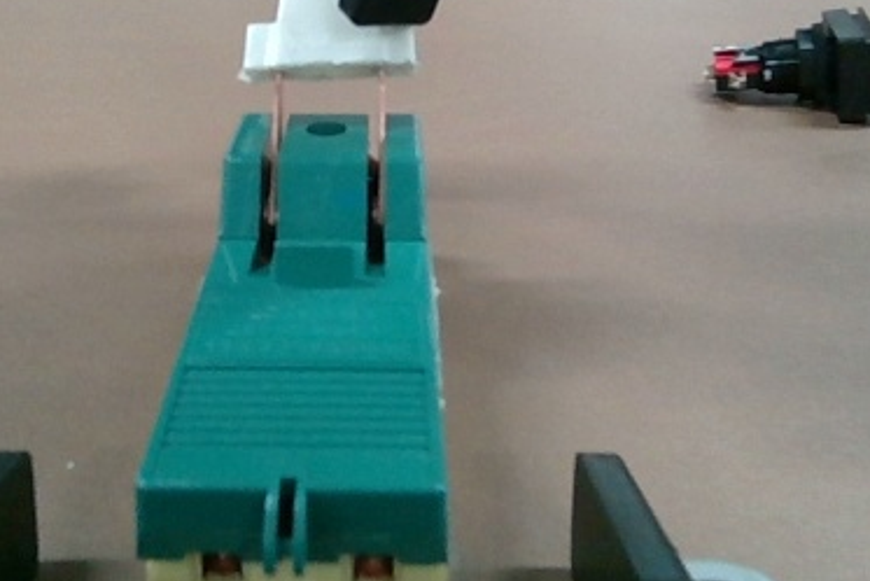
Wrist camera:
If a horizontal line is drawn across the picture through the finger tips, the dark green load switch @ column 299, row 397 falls above it.
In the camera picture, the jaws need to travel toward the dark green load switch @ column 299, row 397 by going up.
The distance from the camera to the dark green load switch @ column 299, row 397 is 138 millimeters.
